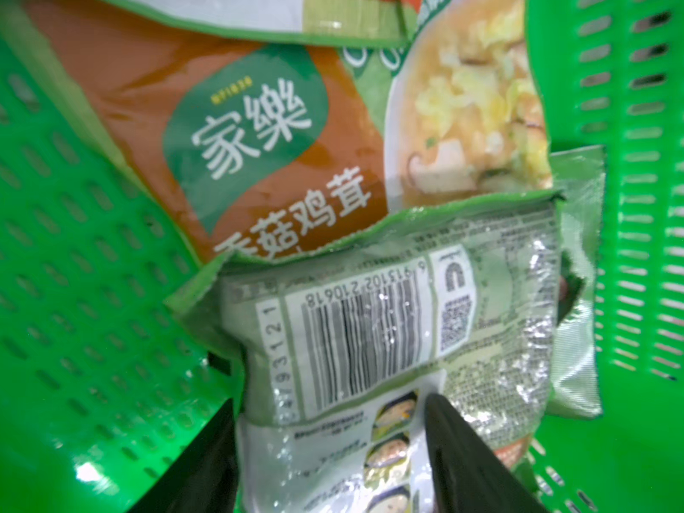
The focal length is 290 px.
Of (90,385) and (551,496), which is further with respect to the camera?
(551,496)

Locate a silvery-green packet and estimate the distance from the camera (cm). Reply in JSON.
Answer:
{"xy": [375, 332], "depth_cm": 7.2}

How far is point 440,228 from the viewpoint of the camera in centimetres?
8.1

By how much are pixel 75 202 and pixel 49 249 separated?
13 mm

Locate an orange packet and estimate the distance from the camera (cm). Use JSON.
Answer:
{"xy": [241, 134], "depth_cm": 6.9}

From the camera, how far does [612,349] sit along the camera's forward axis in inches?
5.41

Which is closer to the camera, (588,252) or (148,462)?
(148,462)

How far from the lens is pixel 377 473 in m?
0.09

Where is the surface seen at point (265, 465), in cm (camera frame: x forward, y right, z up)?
(7.1, -1.9, -4.8)

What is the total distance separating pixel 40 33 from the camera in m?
0.05

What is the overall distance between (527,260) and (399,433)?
62mm

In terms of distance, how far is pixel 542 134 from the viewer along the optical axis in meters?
0.10

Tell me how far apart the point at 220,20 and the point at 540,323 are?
0.394 feet

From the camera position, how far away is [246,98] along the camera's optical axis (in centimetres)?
6.7

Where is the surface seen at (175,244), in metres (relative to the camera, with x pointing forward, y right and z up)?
(0.078, -0.046, 0.003)

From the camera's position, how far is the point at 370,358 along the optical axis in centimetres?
7.4

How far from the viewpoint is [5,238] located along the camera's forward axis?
0.216 ft

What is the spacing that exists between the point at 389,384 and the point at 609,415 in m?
0.14

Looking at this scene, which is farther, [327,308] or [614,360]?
[614,360]
